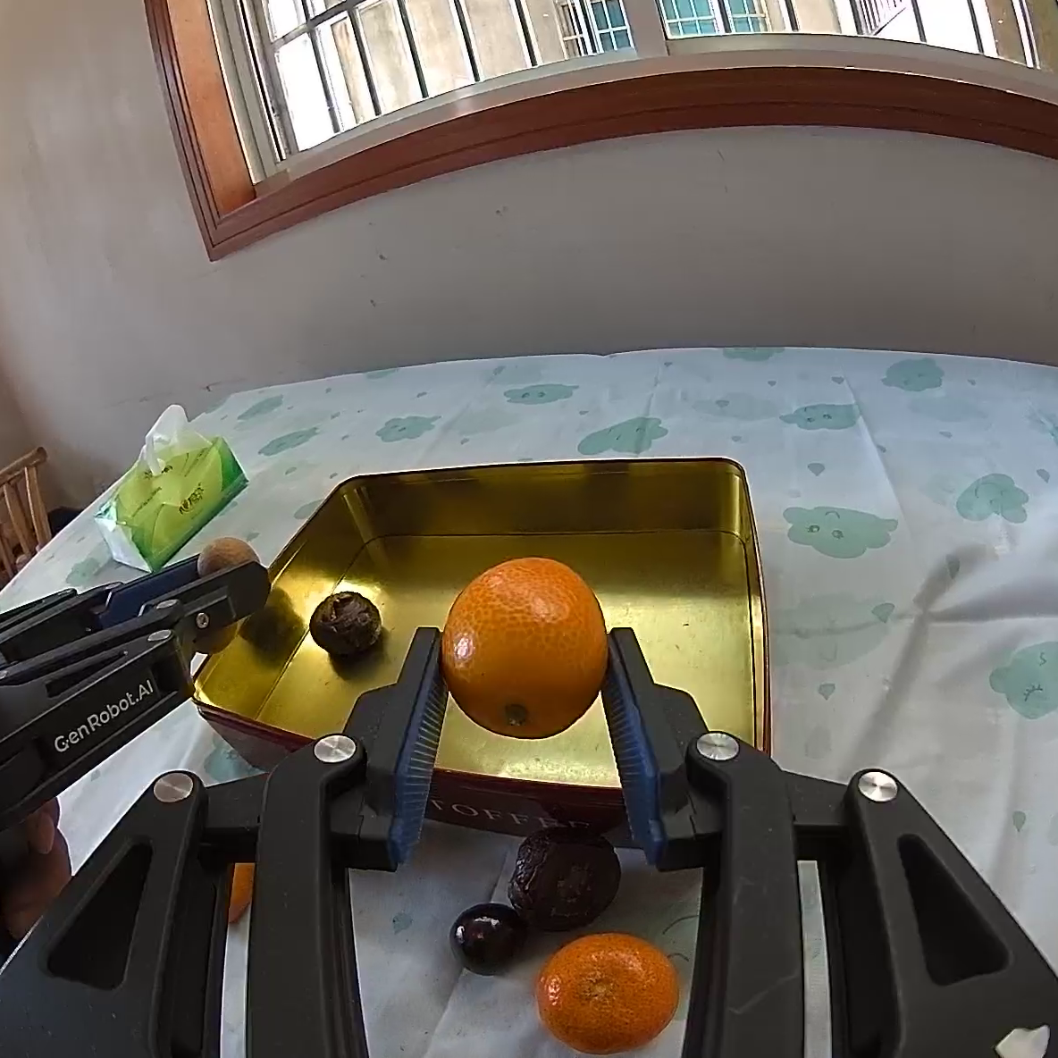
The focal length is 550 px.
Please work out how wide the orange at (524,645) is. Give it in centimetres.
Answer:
3.5
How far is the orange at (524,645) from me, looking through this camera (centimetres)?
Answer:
10.4
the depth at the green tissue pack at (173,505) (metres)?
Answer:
0.401
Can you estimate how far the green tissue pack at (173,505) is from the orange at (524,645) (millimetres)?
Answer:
421
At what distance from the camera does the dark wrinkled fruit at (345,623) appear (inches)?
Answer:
10.4
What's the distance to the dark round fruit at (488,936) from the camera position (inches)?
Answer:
5.2
